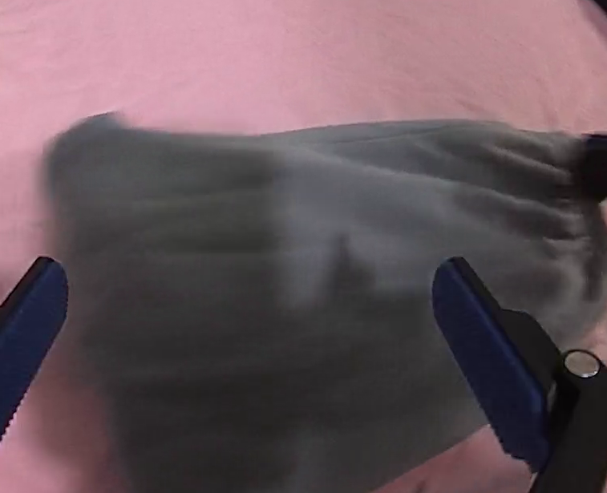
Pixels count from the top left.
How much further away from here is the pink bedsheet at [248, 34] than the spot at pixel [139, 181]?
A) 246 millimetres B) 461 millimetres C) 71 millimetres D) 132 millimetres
C
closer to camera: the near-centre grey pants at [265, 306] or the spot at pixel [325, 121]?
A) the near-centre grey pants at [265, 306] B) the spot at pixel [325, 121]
A
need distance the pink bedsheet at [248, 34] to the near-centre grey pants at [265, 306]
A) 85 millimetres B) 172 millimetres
B
